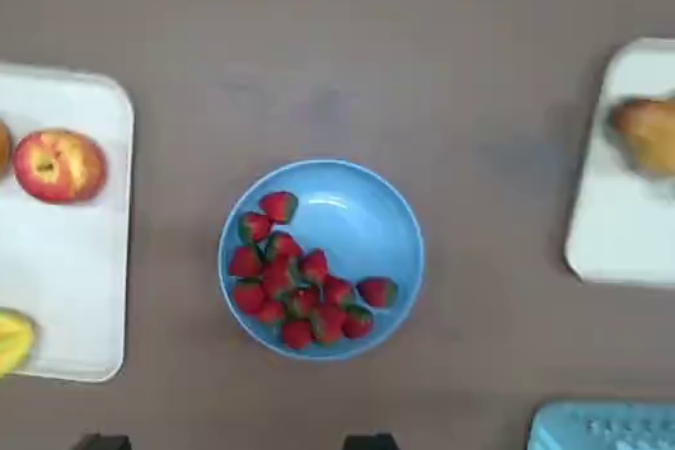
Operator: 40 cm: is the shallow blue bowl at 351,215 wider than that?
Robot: No.
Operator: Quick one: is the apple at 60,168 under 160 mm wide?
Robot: Yes.
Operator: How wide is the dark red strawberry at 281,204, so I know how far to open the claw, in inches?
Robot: About 1.2 in.
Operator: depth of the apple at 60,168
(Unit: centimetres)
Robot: About 43.1 cm.
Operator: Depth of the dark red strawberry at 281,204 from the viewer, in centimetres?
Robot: About 45.5 cm.
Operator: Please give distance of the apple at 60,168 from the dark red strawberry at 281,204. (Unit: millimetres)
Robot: About 199 mm.
